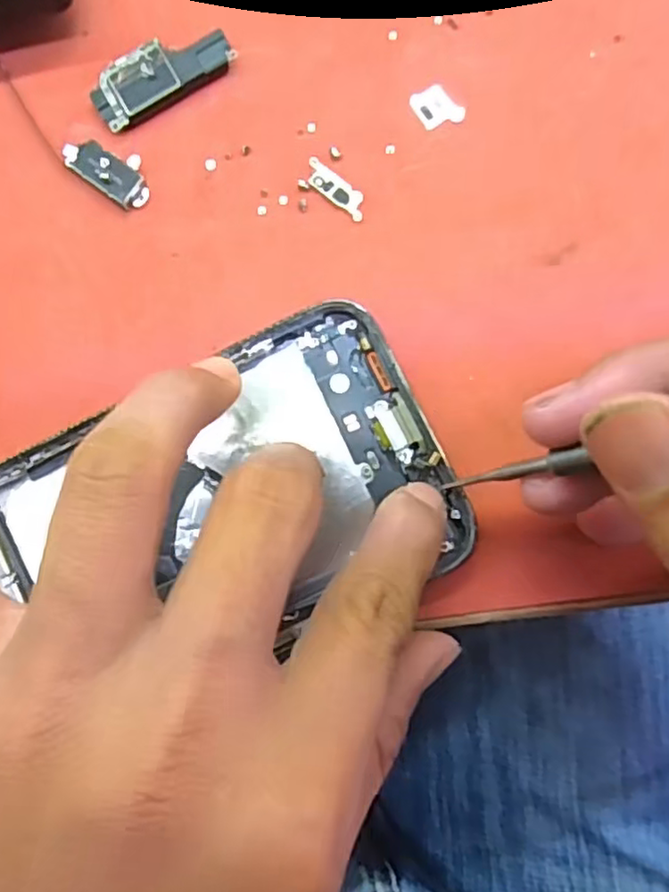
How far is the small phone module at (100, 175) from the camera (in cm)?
17.9
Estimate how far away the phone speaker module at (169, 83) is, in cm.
17.9
